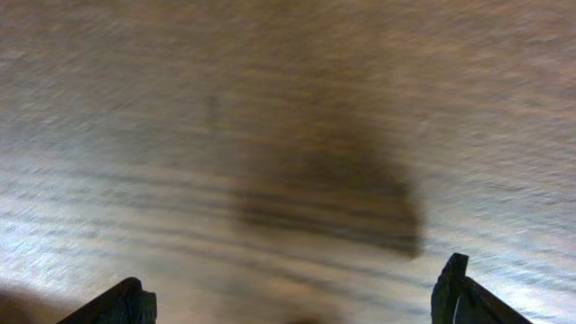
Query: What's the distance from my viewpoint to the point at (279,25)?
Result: 9.8 cm
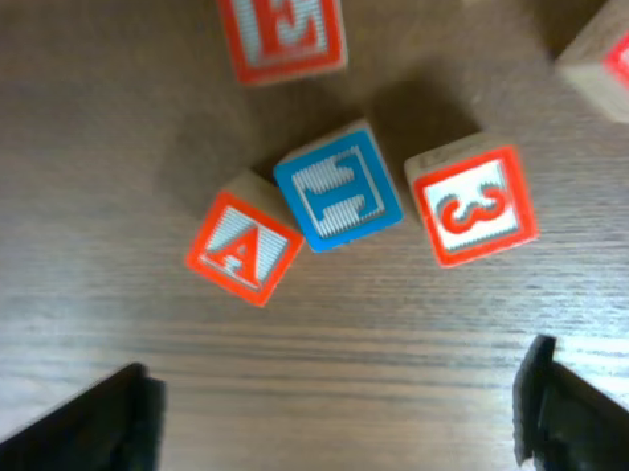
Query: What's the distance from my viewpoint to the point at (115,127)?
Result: 16.1 cm
